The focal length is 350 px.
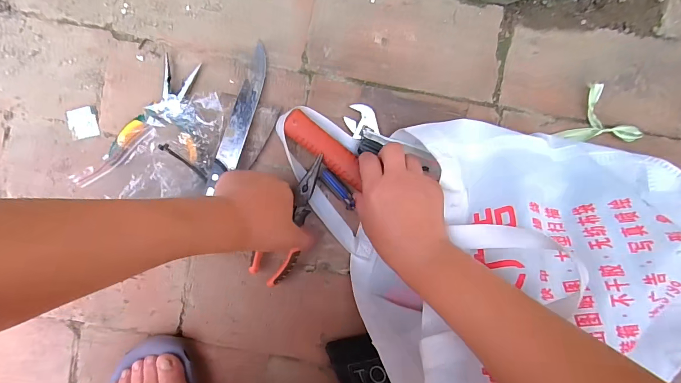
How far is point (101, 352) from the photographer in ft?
1.45

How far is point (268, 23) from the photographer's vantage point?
1.379 feet

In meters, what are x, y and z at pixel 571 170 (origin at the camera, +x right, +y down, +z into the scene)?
(0.252, -0.023, 0.384)

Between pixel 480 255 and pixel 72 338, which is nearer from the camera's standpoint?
pixel 480 255

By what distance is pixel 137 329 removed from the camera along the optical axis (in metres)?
0.43

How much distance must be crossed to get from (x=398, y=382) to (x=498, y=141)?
0.27 m

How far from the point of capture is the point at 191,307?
43.5cm

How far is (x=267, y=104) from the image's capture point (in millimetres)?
420

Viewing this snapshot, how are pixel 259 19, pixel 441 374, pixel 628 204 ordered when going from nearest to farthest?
pixel 441 374, pixel 628 204, pixel 259 19

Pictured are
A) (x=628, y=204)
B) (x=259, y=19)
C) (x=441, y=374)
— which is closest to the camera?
(x=441, y=374)

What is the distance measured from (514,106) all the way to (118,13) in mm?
489

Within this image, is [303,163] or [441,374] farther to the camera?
[303,163]

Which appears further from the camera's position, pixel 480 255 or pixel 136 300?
pixel 136 300

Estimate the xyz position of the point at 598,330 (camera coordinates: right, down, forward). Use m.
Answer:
(0.224, 0.121, 0.306)

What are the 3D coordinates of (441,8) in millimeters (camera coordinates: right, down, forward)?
(122, -220, 423)

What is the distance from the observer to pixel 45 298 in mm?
198

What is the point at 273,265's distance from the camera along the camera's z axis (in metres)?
0.43

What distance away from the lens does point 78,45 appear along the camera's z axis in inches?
16.37

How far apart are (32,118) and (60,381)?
0.33 m

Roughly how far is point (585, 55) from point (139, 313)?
0.64m

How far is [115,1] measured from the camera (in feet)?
1.36

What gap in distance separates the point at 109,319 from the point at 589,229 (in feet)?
1.81

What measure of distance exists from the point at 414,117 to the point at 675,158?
1.075ft
